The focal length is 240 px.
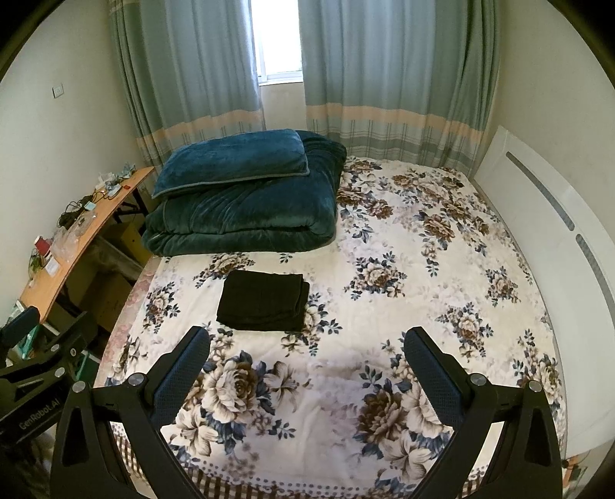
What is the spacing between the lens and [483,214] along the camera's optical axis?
1022 millimetres

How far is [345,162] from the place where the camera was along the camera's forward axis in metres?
1.29

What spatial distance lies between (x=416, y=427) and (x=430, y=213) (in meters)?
0.90

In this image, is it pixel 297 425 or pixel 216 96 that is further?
pixel 216 96

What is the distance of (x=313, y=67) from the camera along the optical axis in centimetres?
97.4

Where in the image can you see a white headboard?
[546,238]

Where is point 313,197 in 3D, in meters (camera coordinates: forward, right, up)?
(0.807, 0.023, 0.211)

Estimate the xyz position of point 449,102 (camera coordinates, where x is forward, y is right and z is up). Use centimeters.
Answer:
(101.5, 86.1, 95.2)

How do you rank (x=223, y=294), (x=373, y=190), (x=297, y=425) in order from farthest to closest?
(x=373, y=190) → (x=223, y=294) → (x=297, y=425)

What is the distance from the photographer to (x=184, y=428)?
46.4 centimetres

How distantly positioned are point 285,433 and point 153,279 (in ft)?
2.42

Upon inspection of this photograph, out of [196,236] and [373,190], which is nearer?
[196,236]

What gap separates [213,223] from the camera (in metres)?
0.80

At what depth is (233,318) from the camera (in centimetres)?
66.0

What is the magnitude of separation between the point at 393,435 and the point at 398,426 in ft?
0.09

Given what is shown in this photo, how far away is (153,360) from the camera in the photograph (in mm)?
593

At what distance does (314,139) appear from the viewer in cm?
111.0

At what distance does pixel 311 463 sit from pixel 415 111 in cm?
167.7
